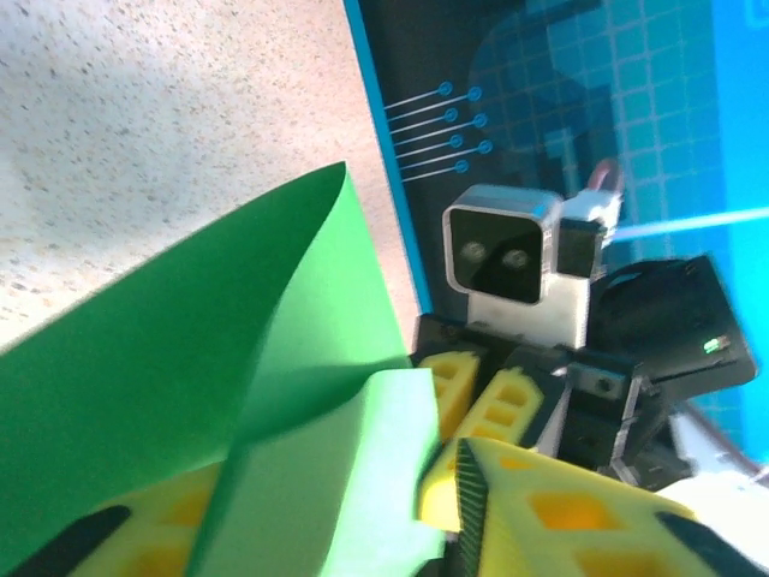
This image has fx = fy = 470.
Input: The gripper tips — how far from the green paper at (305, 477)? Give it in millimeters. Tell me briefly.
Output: From the fingertips, the distance to the green paper at (305, 477) comes to 20 mm.
